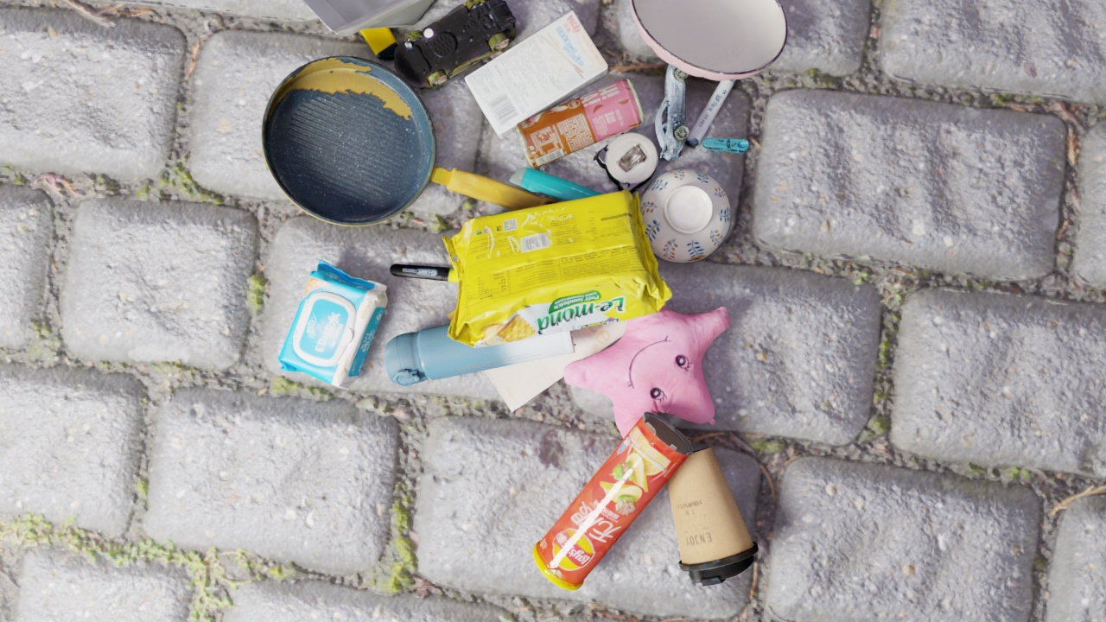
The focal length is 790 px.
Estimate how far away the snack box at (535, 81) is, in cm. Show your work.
Opposite edges: (480, 109), (591, 40)
Real span: about 15.9 cm
Apparent span = sqrt((591 - 480)^2 + (109 - 40)^2) = 131 px
Distance from the camera = focal length * real span / apparent span = 790 * 15.9 / 131 = 95.9 cm
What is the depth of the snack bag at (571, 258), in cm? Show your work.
Opposite edges: (448, 328), (670, 288)
Real span: about 25.5 cm
Apparent span = sqrt((670 - 448)^2 + (328 - 288)^2) = 226 px
Distance from the camera = focal length * real span / apparent span = 790 * 25.5 / 226 = 89.1 cm
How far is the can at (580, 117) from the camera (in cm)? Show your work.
Opposite edges: (522, 148), (638, 99)
Real span: about 14.9 cm
Apparent span = sqrt((638 - 522)^2 + (148 - 99)^2) = 126 px
Distance from the camera = focal length * real span / apparent span = 790 * 14.9 / 126 = 93.4 cm
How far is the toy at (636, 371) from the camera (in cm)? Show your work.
Opposite edges: (564, 380), (727, 311)
Real span: about 20.6 cm
Apparent span = sqrt((727 - 564)^2 + (380 - 311)^2) = 177 px
Distance from the camera = focal length * real span / apparent span = 790 * 20.6 / 177 = 91.9 cm
